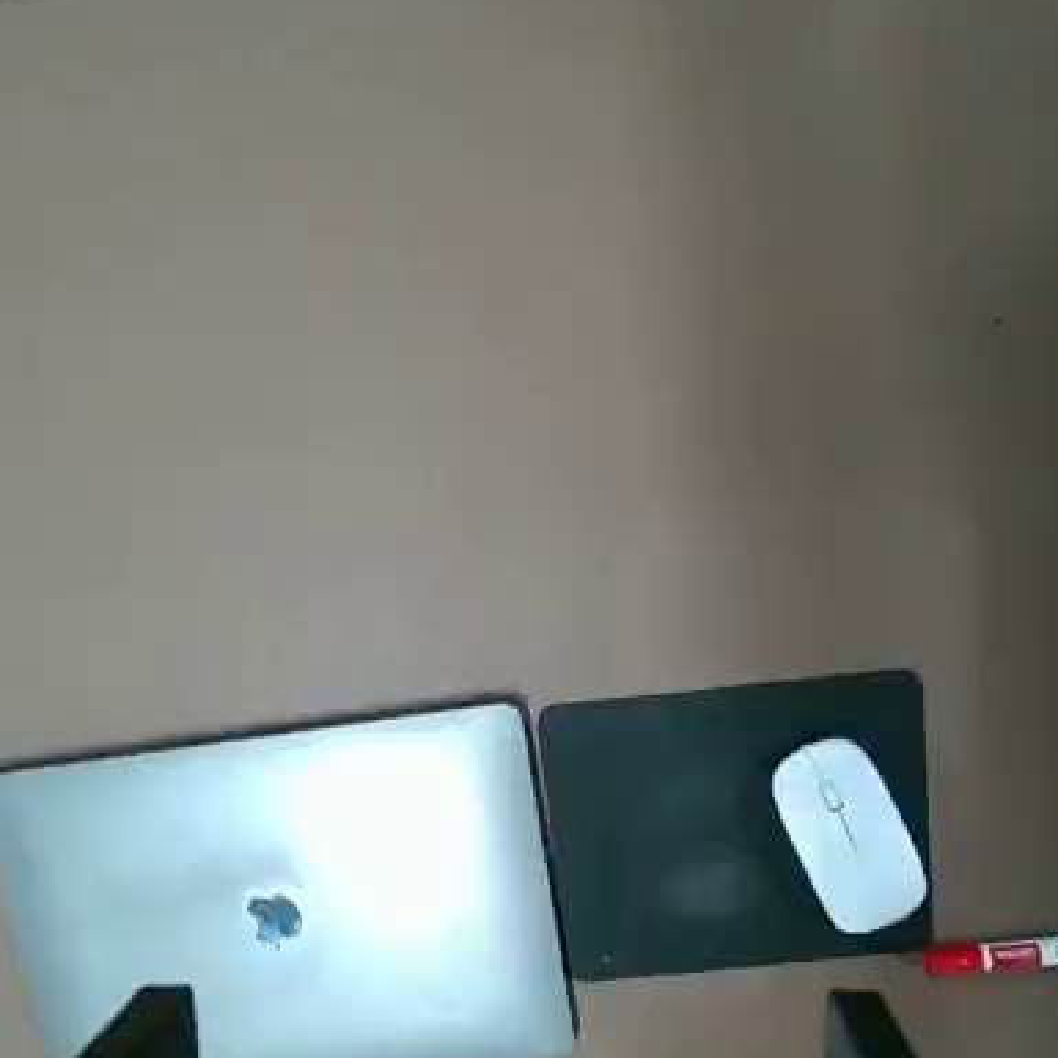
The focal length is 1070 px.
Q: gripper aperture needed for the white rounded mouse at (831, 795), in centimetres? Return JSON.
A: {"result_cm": 5.7}
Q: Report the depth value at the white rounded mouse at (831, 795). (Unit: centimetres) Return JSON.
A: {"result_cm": 56.2}
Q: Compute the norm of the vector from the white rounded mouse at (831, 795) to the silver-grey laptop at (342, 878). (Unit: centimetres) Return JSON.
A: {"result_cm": 26.8}
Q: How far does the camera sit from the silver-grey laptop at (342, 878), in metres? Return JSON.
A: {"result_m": 0.585}
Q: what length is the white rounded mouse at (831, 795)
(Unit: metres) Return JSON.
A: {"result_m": 0.109}
